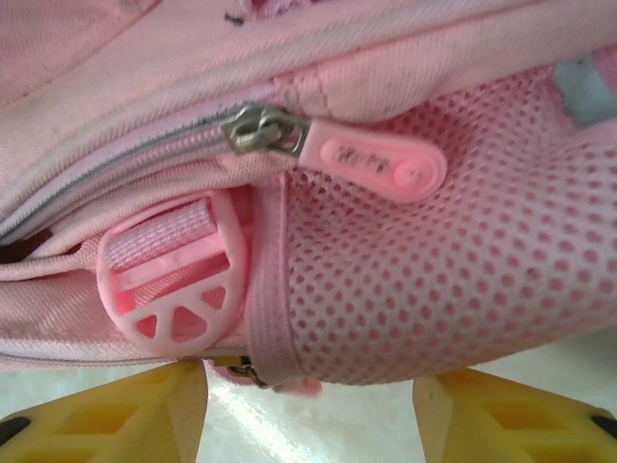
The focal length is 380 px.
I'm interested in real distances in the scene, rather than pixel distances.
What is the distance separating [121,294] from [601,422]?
92mm

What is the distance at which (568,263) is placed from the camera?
5.8 centimetres

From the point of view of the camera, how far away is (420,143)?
7.1 centimetres

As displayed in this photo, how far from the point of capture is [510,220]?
0.064m

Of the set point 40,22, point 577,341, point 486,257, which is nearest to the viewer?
point 486,257

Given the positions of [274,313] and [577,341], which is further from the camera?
[577,341]

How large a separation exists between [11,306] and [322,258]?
0.077 m

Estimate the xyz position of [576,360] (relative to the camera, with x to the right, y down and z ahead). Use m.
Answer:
(0.099, 0.046, 0.139)

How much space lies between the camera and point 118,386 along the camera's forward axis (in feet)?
0.247

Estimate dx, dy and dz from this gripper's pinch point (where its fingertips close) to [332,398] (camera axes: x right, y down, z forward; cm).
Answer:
(1.0, 4.1, 8.4)

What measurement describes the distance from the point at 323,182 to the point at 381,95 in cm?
2.1

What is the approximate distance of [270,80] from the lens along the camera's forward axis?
70 millimetres

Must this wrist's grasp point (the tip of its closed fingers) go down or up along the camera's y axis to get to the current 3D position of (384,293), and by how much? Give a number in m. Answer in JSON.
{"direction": "up", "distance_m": 0.025}

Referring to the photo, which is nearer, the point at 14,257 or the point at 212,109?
the point at 212,109

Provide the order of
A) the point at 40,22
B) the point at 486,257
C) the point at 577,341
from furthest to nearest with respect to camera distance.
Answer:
the point at 577,341, the point at 40,22, the point at 486,257

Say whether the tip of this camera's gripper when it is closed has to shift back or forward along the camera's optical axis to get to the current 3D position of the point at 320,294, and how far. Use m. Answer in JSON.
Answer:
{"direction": "back", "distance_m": 0.021}

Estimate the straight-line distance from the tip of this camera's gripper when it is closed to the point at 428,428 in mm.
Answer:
29

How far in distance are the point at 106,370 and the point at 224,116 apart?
24.3cm

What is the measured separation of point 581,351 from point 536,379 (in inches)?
0.75

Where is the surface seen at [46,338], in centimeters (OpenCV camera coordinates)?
(-6.2, 2.4, 8.8)

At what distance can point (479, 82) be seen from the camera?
74mm

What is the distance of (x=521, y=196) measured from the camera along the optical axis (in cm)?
6.5

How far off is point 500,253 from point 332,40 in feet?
0.154

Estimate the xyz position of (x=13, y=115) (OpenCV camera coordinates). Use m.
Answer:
(-0.073, -0.030, 0.093)

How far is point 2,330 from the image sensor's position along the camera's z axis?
0.089 m

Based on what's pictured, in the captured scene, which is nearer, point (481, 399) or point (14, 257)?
point (481, 399)

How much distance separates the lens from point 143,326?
81mm
